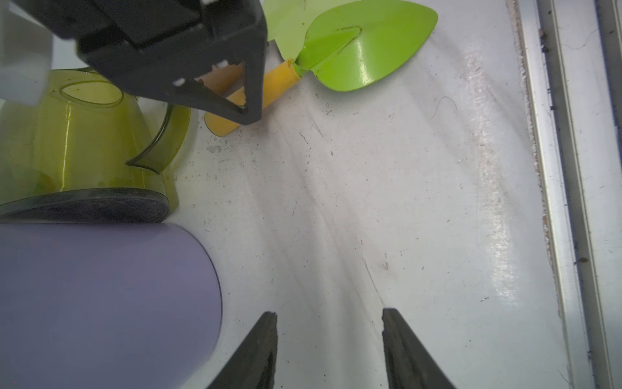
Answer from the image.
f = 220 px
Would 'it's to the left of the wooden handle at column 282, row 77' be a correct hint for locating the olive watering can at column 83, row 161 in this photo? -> yes
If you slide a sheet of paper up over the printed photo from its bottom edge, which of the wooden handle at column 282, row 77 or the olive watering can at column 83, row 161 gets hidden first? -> the olive watering can
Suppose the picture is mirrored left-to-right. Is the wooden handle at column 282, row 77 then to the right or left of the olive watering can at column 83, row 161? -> left
